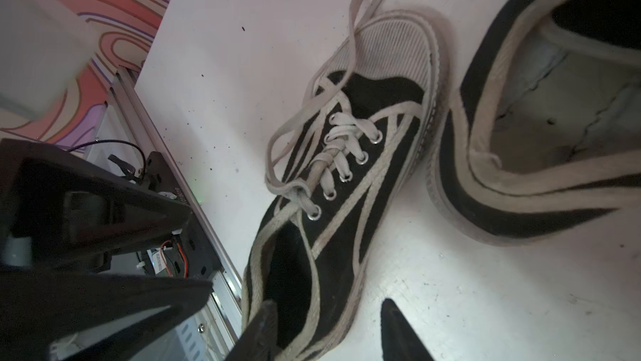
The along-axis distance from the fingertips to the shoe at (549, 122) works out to 7.4cm.
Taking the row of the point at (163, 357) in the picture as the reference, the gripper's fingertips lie above it.
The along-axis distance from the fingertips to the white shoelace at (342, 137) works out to 9.7cm.
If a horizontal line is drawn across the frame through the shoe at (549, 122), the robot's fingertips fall below it.
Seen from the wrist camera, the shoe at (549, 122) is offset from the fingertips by 12.4cm to the right.
